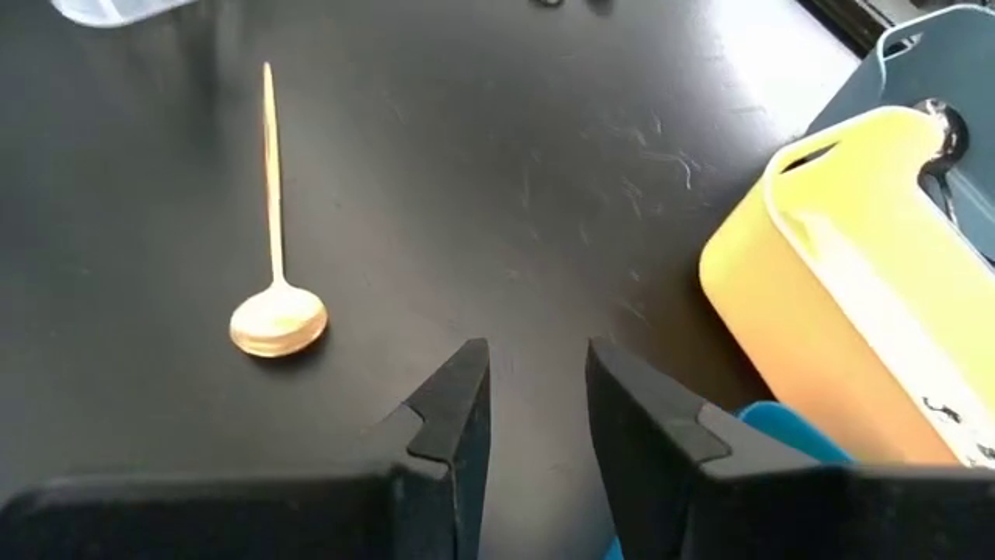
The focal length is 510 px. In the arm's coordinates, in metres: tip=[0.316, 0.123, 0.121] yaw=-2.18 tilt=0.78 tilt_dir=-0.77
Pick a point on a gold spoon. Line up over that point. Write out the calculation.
Gold spoon: pixel (277, 311)
Going straight down, the gripper lands at: (472, 434)
Offset right in the picture: about -0.091 m
Offset up in the picture: about 0.050 m
Picture right, in the arm's axes = (cos(yaw), sin(yaw)) = (cos(-2.18), sin(-2.18)) = (-0.572, -0.820)
Picture up, in the arm's axes = (-sin(yaw), cos(yaw)) = (0.820, -0.572)
Move = offset right * picture right + offset up * picture up = -0.091 * (-0.572, -0.820) + 0.050 * (0.820, -0.572) = (0.093, 0.046) m
Goal = tip + move = (0.316, 0.123) + (0.093, 0.046) = (0.409, 0.169) m
Distance to move = sqrt(0.093^2 + 0.046^2) = 0.104 m
Lined up already (within 0.02 m)? 0.104 >= 0.02, so no
